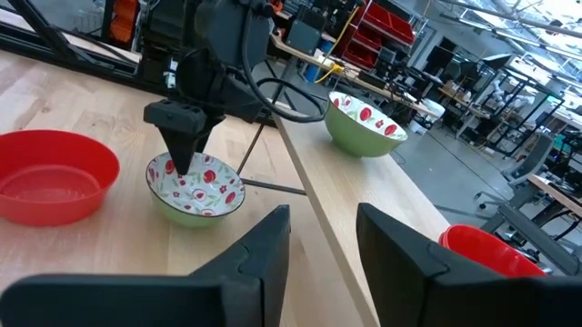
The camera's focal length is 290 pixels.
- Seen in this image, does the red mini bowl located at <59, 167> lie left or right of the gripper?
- Left.
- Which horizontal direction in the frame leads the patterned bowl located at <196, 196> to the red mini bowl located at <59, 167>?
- Left.
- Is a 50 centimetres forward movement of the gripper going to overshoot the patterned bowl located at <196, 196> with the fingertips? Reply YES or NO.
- YES.
